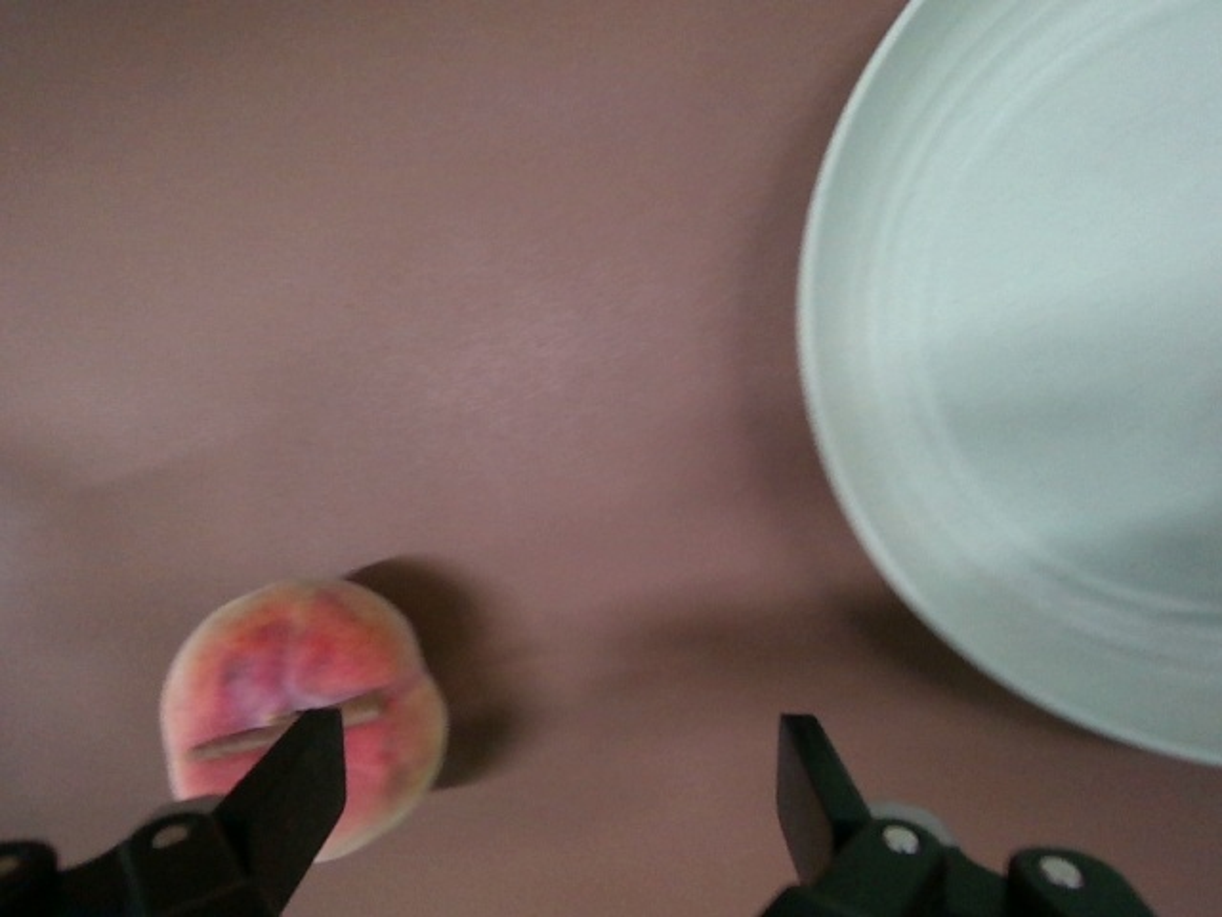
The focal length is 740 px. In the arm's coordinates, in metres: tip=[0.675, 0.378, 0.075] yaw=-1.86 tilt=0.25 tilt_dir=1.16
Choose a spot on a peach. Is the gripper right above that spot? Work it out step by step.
Peach: pixel (291, 648)
Spot straight below the gripper: (637, 627)
Offset right in the image: about -0.083 m
Offset up in the image: about 0.007 m, after correcting for the viewing angle (in raw pixels, the point is below the landing spot)
Image right, in the arm's axes = (cos(yaw), sin(yaw)) = (cos(-1.86), sin(-1.86)) = (-0.285, -0.958)
Image up, in the arm's axes = (-sin(yaw), cos(yaw)) = (0.958, -0.285)
Move = offset right * image right + offset up * image up = -0.083 * (-0.285, -0.958) + 0.007 * (0.958, -0.285) = (0.030, 0.078) m
New position = tip + move = (0.675, 0.378) + (0.030, 0.078) = (0.705, 0.456) m
Distance to move = sqrt(0.030^2 + 0.078^2) = 0.084 m
Lined up (within 0.02 m)? 0.084 >= 0.02, so no
